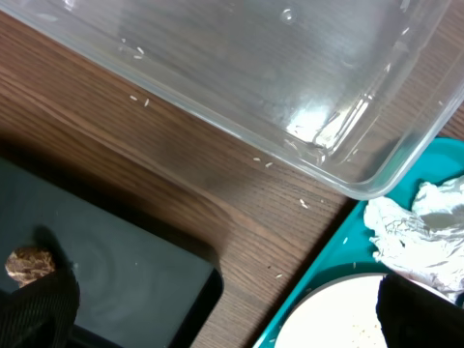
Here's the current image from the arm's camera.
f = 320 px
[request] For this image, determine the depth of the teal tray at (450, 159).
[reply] Roughly 10.4 in
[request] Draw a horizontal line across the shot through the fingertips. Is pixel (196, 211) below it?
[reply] No
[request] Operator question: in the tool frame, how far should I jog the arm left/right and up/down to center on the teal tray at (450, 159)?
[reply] 7.4 in to the right and 1.3 in down
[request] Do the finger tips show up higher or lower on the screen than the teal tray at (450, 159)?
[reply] Lower
